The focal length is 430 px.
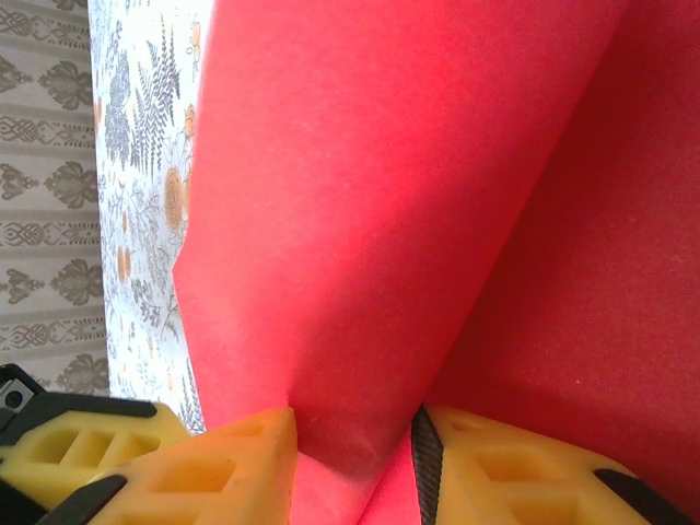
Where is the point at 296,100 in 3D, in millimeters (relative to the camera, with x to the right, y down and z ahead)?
(-8, -24, 64)

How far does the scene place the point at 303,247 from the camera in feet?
0.238

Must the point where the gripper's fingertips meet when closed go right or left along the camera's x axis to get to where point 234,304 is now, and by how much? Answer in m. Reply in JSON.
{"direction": "left", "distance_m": 0.024}

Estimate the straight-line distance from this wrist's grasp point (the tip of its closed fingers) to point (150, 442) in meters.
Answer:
0.065

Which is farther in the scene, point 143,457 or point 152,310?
point 152,310

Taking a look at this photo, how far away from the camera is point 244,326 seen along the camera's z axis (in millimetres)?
84

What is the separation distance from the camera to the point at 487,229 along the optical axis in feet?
0.233

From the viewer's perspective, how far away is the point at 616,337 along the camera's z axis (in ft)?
0.224

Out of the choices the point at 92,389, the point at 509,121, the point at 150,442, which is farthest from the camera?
the point at 92,389

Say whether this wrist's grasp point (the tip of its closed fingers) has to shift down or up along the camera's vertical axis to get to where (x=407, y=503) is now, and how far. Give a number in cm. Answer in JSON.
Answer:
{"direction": "down", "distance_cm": 2.0}

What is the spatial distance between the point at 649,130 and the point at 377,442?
0.239 feet

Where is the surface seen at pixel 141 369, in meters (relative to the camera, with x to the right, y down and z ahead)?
(-0.193, 0.098, 0.387)

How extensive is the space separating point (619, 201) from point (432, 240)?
3.0cm

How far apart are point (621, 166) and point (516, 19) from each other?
28mm

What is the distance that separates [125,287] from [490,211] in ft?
1.436

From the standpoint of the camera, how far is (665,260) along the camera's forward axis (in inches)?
2.47

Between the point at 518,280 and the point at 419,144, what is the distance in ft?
0.107

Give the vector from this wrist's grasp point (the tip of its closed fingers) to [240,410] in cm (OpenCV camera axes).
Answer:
(-2.6, -0.3, 0.1)

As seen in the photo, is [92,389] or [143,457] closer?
[143,457]

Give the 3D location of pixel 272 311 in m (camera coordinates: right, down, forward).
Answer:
(-0.015, 0.009, 0.079)

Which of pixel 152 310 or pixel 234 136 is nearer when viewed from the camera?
pixel 234 136

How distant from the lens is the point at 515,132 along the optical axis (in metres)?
0.064

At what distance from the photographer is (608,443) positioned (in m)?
0.071

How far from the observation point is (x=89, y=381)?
63.6 cm

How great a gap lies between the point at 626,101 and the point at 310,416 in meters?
0.079

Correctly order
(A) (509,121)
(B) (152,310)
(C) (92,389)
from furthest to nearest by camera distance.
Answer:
1. (C) (92,389)
2. (B) (152,310)
3. (A) (509,121)

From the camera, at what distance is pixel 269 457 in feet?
0.222
